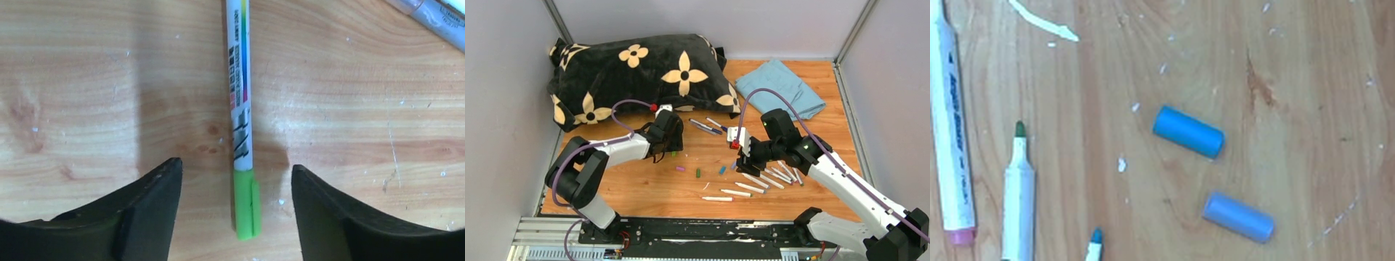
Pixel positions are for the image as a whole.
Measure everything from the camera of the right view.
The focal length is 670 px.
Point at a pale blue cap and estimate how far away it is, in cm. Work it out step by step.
Position in the image: (1236, 219)
Edge pixels: (1205, 202), (1274, 233)
Size in pixels = sqrt((1274 - 1205)^2 + (233 - 202)^2) = 76 px
Real size: about 3.3 cm
Depth = focal length * real size / size in pixels = 670 * 3.3 / 76 = 29.1 cm
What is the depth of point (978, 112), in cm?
29.2
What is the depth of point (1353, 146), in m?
0.31
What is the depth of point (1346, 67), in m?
0.31
